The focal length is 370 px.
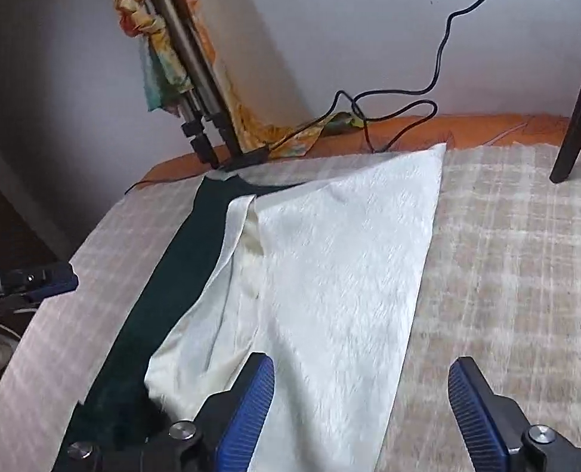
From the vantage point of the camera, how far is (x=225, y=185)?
0.407 meters

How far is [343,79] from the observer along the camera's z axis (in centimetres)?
42.2

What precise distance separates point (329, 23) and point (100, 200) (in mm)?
895

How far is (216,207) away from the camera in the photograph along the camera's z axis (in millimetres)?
383

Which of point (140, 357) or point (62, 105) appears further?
point (62, 105)

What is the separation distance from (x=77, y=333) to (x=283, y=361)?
30.8 cm

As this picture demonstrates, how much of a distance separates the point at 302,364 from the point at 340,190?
0.153 meters

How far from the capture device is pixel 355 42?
0.379 meters

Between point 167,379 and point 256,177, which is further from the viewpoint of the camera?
point 256,177

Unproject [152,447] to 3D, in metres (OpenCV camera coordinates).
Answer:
(-0.032, 0.044, 0.066)

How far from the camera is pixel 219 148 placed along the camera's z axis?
517 millimetres

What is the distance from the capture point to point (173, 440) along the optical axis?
68mm

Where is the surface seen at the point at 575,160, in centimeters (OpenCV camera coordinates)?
(21.0, -6.3, 21.1)

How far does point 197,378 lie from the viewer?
22.2 centimetres

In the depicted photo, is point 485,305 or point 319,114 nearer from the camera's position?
point 485,305

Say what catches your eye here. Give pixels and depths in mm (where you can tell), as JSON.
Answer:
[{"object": "black cable", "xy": [414, 101]}, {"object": "checked blanket", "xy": [551, 304], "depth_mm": 155}]

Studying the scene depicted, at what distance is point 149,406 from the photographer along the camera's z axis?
243mm

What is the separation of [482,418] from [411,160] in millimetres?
247
